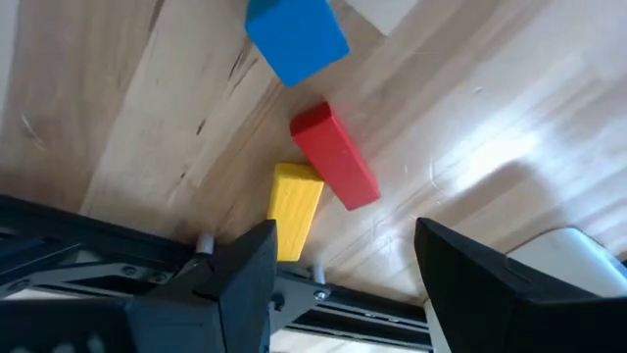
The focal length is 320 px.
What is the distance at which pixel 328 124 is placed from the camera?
0.17 meters

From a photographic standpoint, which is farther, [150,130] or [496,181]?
[496,181]

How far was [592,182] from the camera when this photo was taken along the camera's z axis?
0.26m

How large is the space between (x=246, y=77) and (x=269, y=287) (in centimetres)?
10.6

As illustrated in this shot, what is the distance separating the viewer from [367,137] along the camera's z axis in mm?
195

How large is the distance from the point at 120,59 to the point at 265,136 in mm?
79

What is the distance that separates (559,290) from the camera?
60 millimetres

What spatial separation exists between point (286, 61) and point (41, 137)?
0.14 metres

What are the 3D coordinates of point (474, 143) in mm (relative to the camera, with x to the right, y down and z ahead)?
(103, -23, 209)

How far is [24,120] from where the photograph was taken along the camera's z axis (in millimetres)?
157

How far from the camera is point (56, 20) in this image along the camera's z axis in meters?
0.13

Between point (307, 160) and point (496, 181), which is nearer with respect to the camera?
point (307, 160)

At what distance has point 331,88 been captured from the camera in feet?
0.55

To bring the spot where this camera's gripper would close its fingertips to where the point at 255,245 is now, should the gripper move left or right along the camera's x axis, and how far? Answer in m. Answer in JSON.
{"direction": "left", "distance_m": 0.027}

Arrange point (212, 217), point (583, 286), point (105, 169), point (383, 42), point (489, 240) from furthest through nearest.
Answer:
point (489, 240)
point (583, 286)
point (212, 217)
point (105, 169)
point (383, 42)

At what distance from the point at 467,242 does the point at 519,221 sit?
0.809 feet

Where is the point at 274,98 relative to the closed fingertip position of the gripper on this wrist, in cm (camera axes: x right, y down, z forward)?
(-3.4, -6.1, 6.0)

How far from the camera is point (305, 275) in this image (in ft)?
0.99

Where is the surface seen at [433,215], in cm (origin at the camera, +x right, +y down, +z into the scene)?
(9.5, 3.1, 26.3)

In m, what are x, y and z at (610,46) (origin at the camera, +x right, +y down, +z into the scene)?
(0.158, -0.071, 0.171)

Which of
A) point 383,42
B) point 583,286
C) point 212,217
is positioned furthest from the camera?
point 583,286

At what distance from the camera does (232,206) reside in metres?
0.23

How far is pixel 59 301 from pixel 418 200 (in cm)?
23.6

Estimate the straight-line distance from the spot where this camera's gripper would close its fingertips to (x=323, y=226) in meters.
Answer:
0.15

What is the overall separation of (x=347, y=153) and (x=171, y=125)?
0.318ft

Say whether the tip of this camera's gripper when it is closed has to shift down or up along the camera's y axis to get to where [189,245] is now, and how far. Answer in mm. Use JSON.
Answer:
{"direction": "down", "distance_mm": 35}
